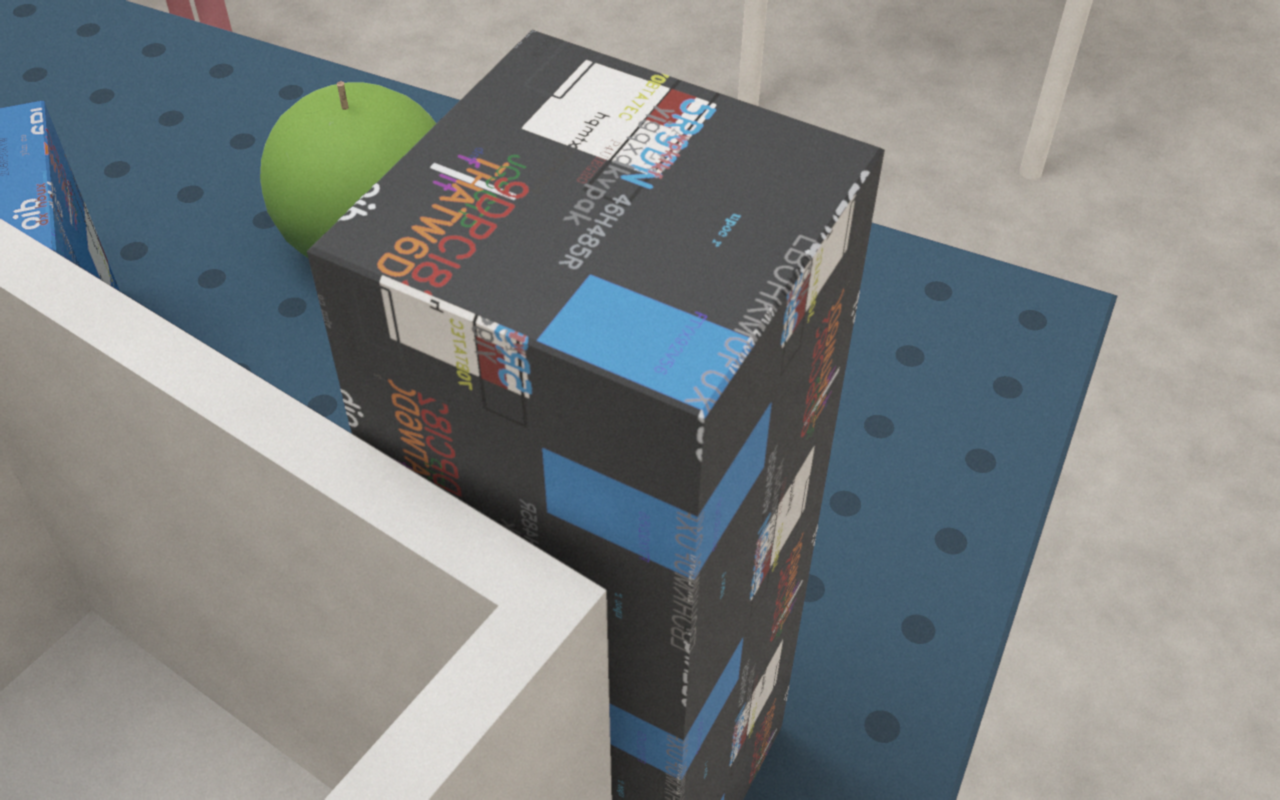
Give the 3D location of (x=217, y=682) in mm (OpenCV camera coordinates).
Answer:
(-117, 78, 385)

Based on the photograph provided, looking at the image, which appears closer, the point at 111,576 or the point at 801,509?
the point at 801,509

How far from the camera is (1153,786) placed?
1.249 m

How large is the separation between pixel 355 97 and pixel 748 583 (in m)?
0.282

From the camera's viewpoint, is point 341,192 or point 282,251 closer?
point 341,192

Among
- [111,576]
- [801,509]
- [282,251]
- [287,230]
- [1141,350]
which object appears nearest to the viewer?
[801,509]

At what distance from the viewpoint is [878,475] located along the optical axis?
461 mm

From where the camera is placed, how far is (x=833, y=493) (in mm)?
456

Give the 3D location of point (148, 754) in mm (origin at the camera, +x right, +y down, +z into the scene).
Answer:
(-139, 100, 392)

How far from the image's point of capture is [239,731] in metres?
0.397

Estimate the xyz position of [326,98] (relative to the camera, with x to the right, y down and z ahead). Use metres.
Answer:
(-0.110, -0.106, 0.487)

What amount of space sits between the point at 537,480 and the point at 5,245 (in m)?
0.131

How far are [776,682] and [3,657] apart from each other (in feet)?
0.727

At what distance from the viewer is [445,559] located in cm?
23.6

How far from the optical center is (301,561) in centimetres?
27.6

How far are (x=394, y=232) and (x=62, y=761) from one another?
245 mm

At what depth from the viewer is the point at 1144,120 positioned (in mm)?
1856

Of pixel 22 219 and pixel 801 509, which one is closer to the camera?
pixel 801 509

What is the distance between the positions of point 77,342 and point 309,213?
0.701 feet

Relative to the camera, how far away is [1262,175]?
70.31 inches

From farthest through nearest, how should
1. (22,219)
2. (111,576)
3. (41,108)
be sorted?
(41,108) > (22,219) > (111,576)

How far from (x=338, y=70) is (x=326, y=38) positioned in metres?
1.448

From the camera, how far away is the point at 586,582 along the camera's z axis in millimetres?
233
